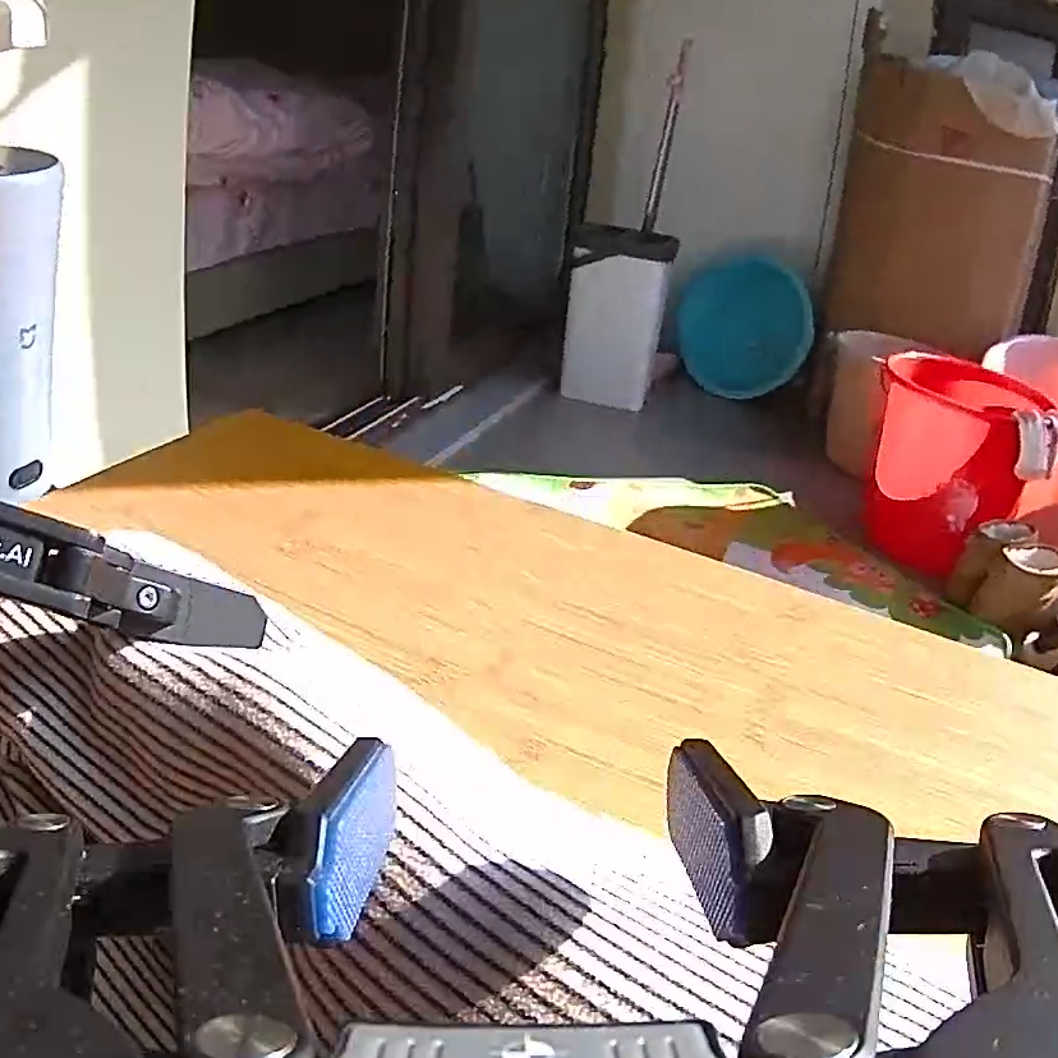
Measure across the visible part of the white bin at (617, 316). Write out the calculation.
True size: about 21.6 cm
Edge pixels: (566, 307), (662, 326)
Size in the image = sqrt((662 - 566)^2 + (326 - 307)^2) = 98 px
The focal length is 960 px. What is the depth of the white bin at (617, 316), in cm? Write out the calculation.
Distance from the camera = focal length * true size / size in the image = 960 * 21.6 / 98 = 211.6 cm
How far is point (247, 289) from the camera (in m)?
2.196
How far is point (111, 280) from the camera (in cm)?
90.2
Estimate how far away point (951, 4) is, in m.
1.973
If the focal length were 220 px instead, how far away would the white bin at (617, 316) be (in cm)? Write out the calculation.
Distance from the camera = focal length * true size / size in the image = 220 * 21.6 / 98 = 48.5 cm
